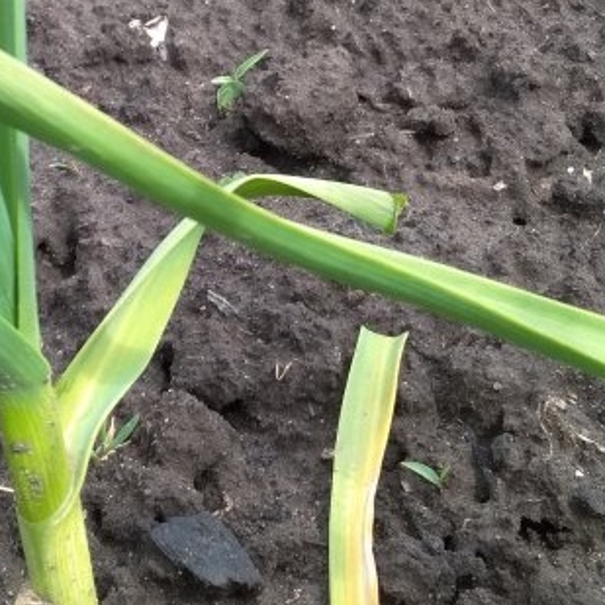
How long is the pebble located at (x=208, y=551)?
A) 3.5 centimetres B) 1.6 centimetres
=> A
Before the grasp: does the green leaf located at (x=163, y=296) fit within a 3.3 centimetres grip aperture?
A) Yes B) No
=> A
Tell me how far it is between the thick green stem located at (x=61, y=580) and the pebble located at (x=208, y=551).
A) 9.5 centimetres B) 31.6 centimetres C) 17.4 centimetres
=> A
Would the pebble located at (x=208, y=551) make it through a 4 centimetres-wide passage?
A) No B) Yes
=> B
please estimate depth for the green leaf located at (x=163, y=296)
A) 96.4 centimetres B) 11.6 centimetres C) 47.6 centimetres D) 23.5 centimetres
=> C
